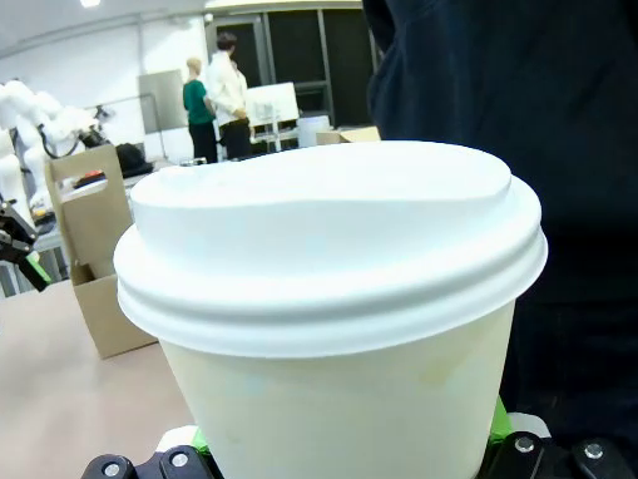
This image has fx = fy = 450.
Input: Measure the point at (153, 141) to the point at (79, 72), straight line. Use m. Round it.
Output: It's about 1.5 meters.
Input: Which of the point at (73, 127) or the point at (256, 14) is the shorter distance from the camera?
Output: Looks like the point at (73, 127).
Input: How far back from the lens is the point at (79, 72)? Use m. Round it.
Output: I'd estimate 5.4 meters.
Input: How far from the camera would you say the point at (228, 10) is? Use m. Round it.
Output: Roughly 5.8 meters.
